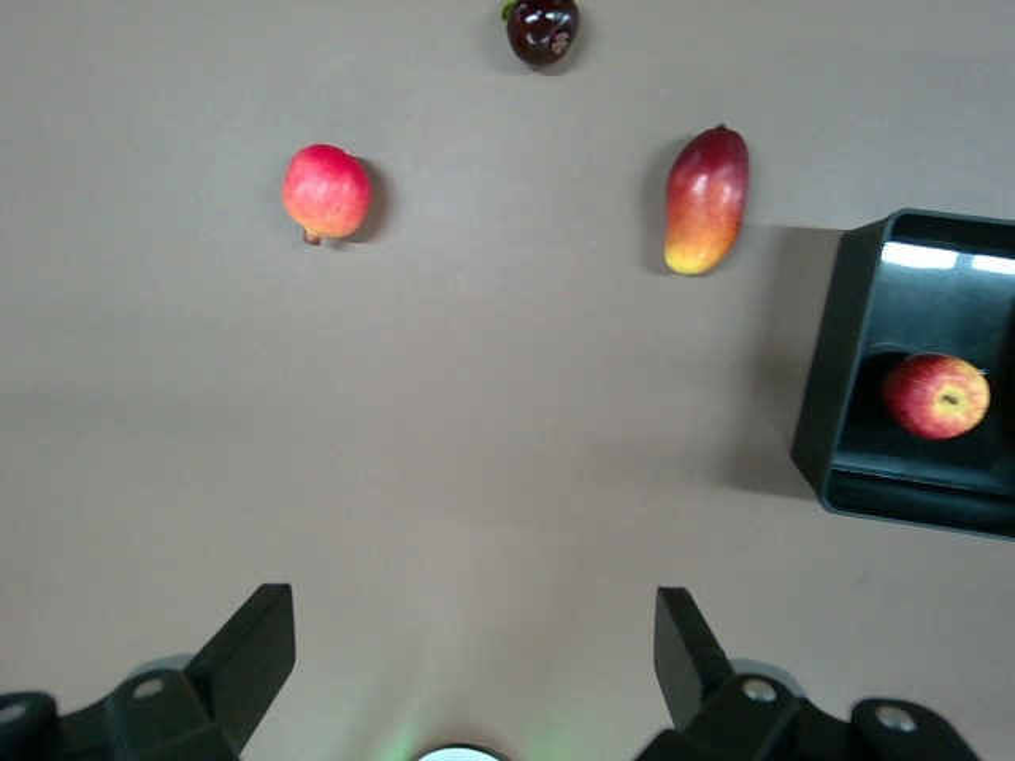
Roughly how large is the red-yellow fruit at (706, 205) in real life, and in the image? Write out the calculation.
True size ≈ 11.5 cm
Edge pixels: (704, 272), (709, 131)
Size in pixels = √((709 - 704)² + (272 - 131)²) = 141 px
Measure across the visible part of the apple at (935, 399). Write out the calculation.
True size ≈ 7.2 cm
Edge pixels: (935, 354), (935, 439)
Size in pixels = 439 - 354 = 85 px
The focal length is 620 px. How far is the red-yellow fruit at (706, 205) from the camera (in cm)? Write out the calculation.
Depth = focal length · true size / size in pixels = 620 · 11.5 / 141 = 50.6 cm
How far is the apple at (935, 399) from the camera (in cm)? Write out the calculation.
Depth = focal length · true size / size in pixels = 620 · 7.2 / 85 = 52.5 cm
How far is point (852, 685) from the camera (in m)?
0.630
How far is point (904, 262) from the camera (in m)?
0.548
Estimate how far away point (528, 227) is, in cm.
57.7
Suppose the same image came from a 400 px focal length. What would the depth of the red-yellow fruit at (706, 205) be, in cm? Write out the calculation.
Depth = focal length · true size / size in pixels = 400 · 11.5 / 141 = 32.6 cm
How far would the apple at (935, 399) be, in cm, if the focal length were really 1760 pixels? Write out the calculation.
Depth = focal length · true size / size in pixels = 1760 · 7.2 / 85 = 149.1 cm
